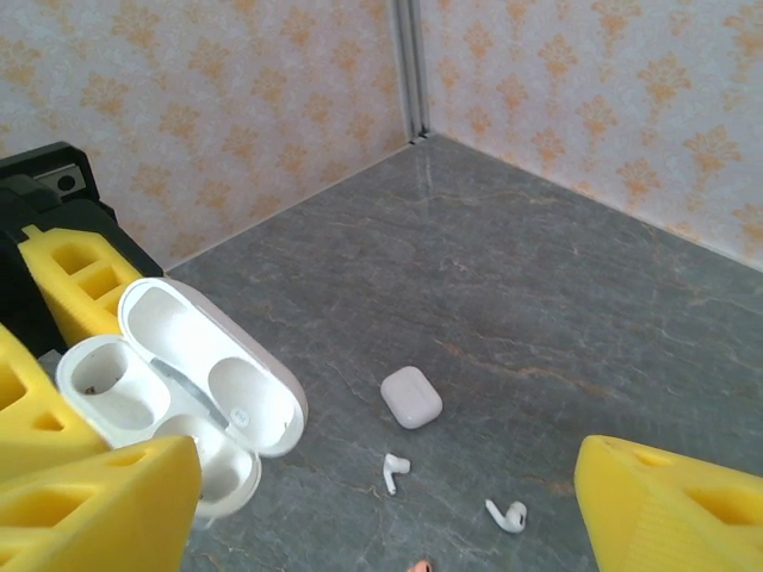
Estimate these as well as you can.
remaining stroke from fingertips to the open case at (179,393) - 28 mm
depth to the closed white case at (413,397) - 429 mm
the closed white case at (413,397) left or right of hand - right
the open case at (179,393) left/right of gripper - left
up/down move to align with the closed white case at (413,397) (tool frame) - down by 211 mm
